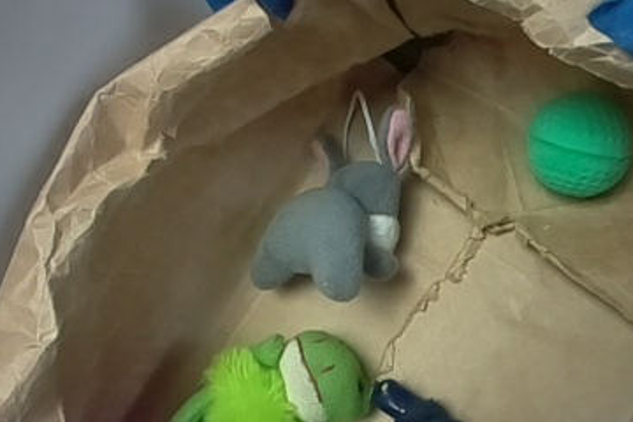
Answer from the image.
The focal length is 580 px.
Question: With y measured upward from the image's bottom edge, is the y of the grey plush rabbit less than the y of the lime-green fuzzy frog toy?
a) no b) yes
Answer: a

Question: Stitching this image onto the left end of a panorama, would the green ball sit nearer the stitch line than the far edge?
a) yes b) no
Answer: a

Question: Suppose a fan blew on the green ball from the side that faces away from the centre of the picture. Which way would it get pushed, right or left?
a) left b) right
Answer: a

Question: If a curtain were drawn across the photo starting from the left edge, would the brown paper bin at pixel x=125, y=145 be hidden before the centre is?
a) yes b) no
Answer: a

